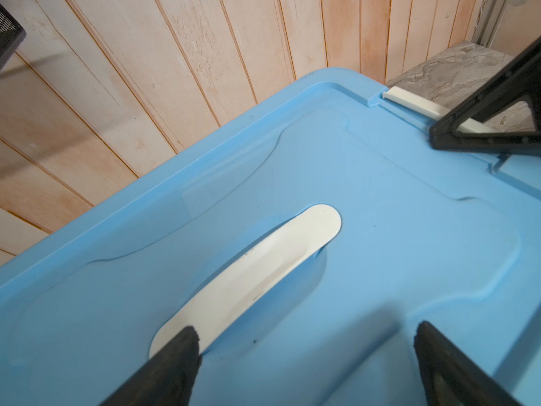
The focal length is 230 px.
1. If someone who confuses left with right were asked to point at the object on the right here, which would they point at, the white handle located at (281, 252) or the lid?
The white handle
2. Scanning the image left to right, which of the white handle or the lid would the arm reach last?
The lid
